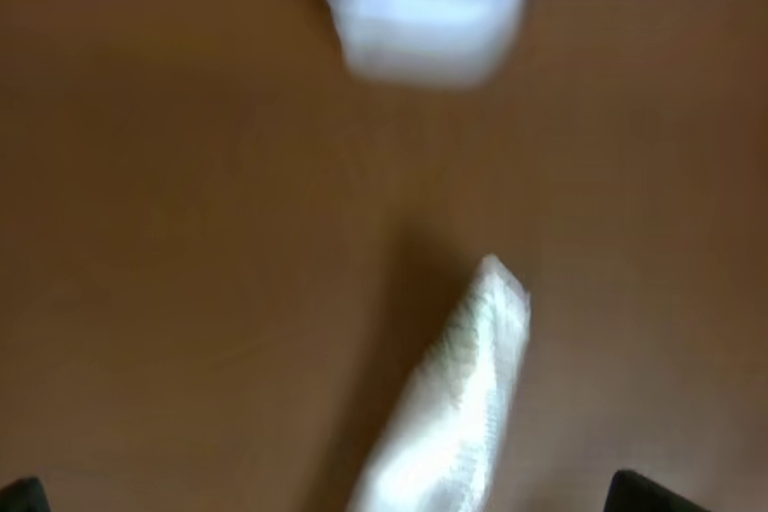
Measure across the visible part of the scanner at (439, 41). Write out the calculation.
Real span ~ 10.0 cm
Edges: (341, 41), (512, 41)
Span in pixels = 512 - 341 = 171 px
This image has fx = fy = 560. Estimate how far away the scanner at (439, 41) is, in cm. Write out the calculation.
Depth = focal length * real span / span in pixels = 560 * 10.0 / 171 = 32.7 cm
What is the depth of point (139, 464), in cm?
30.9
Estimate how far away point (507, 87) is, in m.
0.325
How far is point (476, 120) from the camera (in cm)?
32.3
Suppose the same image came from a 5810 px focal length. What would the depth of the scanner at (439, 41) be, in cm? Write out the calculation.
Depth = focal length * real span / span in pixels = 5810 * 10.0 / 171 = 339.8 cm
